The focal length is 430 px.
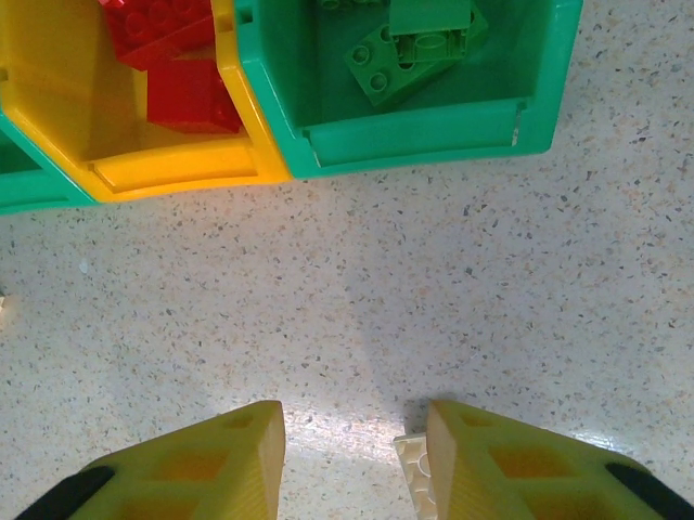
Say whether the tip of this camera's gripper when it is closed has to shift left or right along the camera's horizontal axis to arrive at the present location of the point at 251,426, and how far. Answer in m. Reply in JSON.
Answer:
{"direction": "left", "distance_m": 0.019}

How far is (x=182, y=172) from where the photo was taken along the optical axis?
0.725 ft

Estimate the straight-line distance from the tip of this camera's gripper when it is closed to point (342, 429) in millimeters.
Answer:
172

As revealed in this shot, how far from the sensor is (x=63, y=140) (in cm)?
21.3

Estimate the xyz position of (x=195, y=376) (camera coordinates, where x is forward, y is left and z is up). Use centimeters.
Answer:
(27.5, 9.9, -7.3)

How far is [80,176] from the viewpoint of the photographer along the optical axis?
225 millimetres

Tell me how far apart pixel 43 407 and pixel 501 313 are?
327 mm

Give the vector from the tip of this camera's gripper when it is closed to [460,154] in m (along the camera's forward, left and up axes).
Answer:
(0.099, -0.049, 0.085)

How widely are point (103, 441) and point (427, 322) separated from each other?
9.67 inches

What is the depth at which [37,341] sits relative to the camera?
0.306 metres

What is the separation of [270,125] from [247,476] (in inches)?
6.08

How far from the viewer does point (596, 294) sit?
212 millimetres

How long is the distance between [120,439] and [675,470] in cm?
33.4

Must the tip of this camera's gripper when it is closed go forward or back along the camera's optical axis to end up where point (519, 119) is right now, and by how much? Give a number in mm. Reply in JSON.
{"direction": "forward", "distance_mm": 83}

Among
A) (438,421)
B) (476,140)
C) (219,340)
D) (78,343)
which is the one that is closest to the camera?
(438,421)

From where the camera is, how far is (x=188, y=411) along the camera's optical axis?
279 mm

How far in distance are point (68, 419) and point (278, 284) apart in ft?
0.645

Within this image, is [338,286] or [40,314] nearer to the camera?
[338,286]

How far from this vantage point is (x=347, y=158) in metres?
0.201

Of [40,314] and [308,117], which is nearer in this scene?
[308,117]

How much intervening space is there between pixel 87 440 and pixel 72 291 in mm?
108

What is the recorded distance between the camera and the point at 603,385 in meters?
0.215

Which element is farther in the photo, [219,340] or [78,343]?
[78,343]

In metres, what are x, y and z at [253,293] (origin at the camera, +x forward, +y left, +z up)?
(0.259, 0.058, -0.017)

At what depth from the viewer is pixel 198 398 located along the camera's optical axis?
27.6 centimetres

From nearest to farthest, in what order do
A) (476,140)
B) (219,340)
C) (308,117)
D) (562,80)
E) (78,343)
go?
(562,80) → (476,140) → (308,117) → (219,340) → (78,343)

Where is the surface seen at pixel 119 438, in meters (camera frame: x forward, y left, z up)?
(0.295, 0.160, -0.122)
